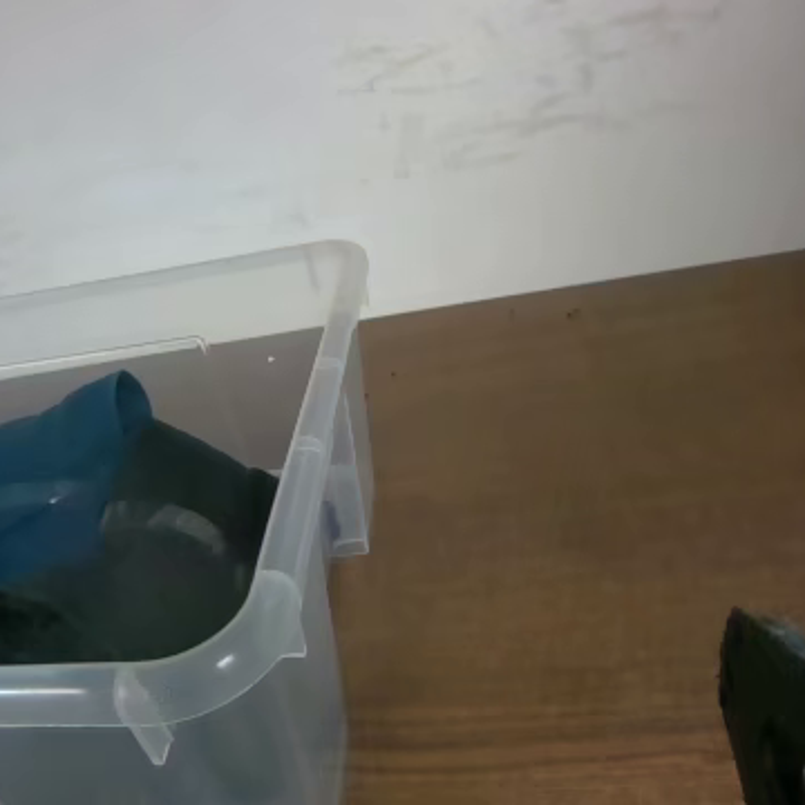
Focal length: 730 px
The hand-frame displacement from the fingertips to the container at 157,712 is 3 centimeters to the left, 5 centimeters down and 4 centimeters forward.
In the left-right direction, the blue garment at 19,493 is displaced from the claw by 14 centimeters to the left.
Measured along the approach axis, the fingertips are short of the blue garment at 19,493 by 22 centimeters.
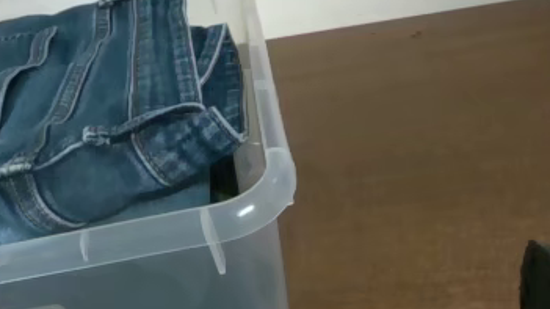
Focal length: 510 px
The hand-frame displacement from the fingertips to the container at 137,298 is 4 centimeters to the left, 10 centimeters down and 9 centimeters forward.
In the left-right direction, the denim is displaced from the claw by 8 centimeters to the left.
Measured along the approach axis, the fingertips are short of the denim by 15 centimeters.
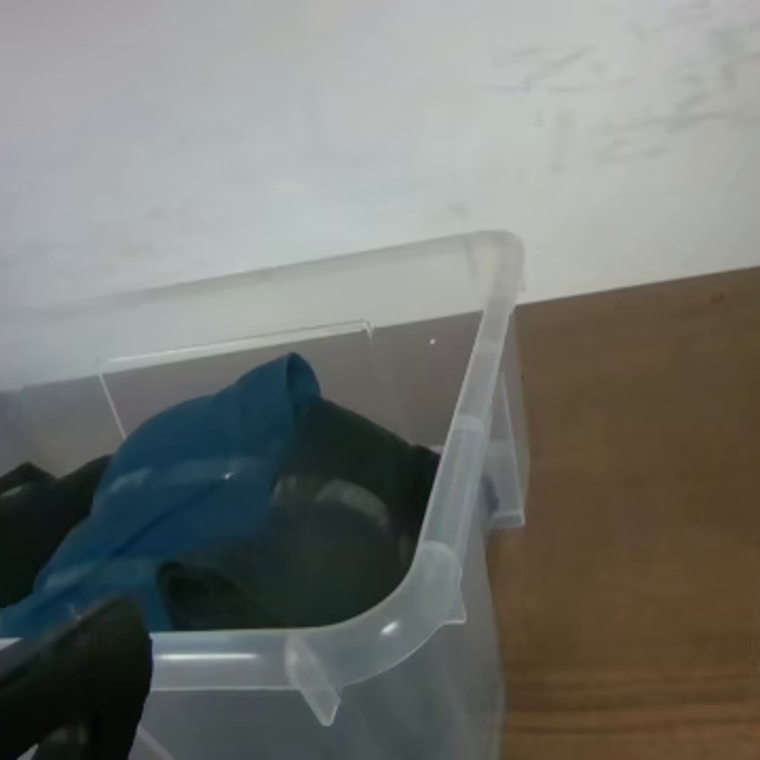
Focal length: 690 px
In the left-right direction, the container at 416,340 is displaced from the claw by 4 centimeters to the left.
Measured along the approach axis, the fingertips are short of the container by 31 centimeters.
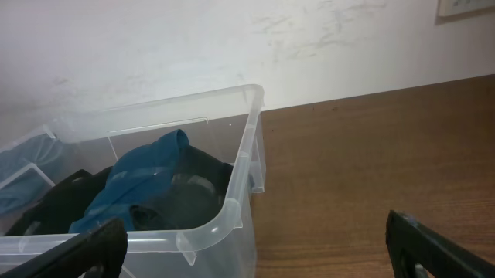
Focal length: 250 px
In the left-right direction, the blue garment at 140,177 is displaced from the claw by 14 centimeters to the left.
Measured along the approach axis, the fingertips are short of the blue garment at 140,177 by 21 centimeters.
